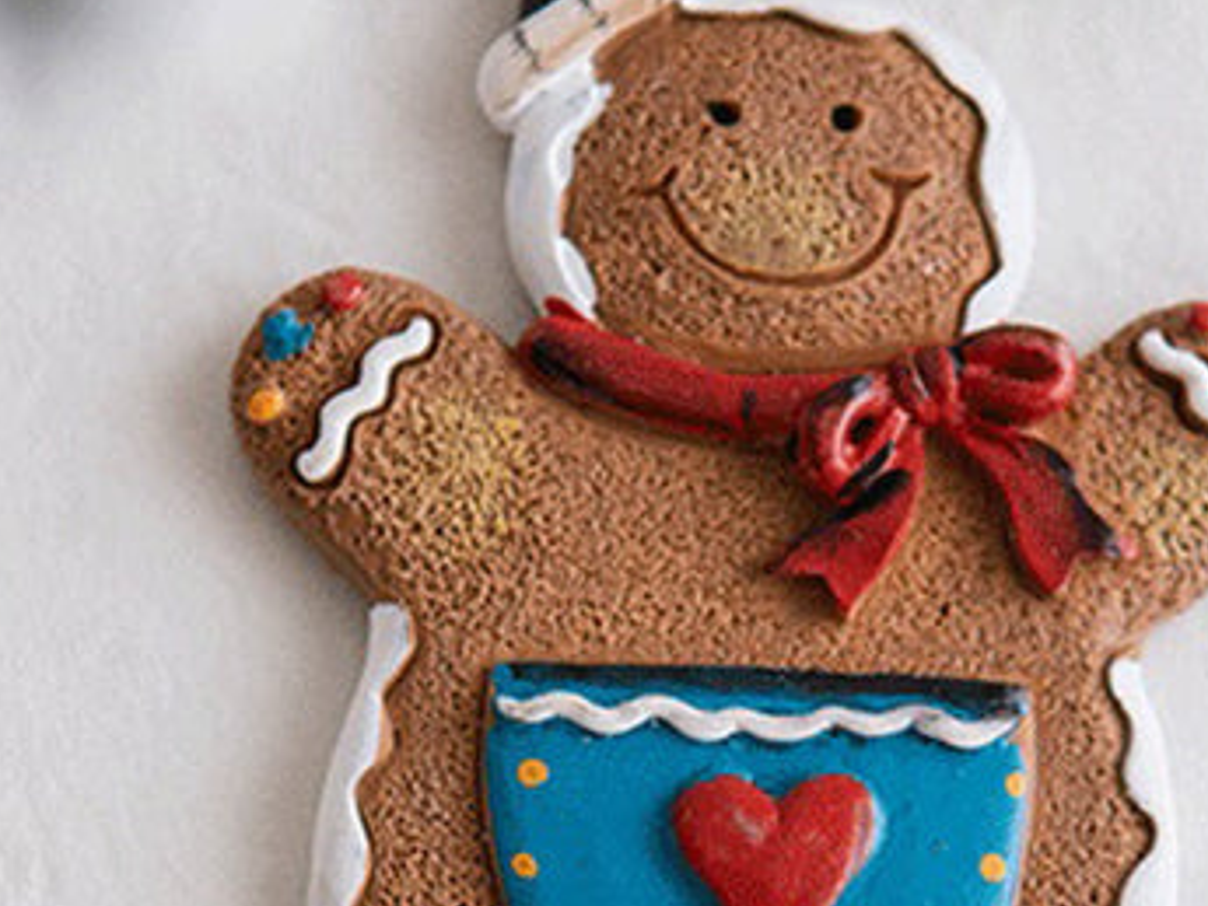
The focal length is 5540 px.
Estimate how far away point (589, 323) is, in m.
0.397
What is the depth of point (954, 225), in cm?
40.0
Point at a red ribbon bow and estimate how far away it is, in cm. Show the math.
Position in the image: (866, 435)
Endpoints: (519, 351), (1125, 536)
Apparent size = √((1125 - 519)² + (536 - 351)²) = 634 px
Physical size ≈ 4.5 cm
Distance = focal length · physical size / apparent size = 5540 · 4.5 / 634 = 39.3 cm
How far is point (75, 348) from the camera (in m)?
0.401
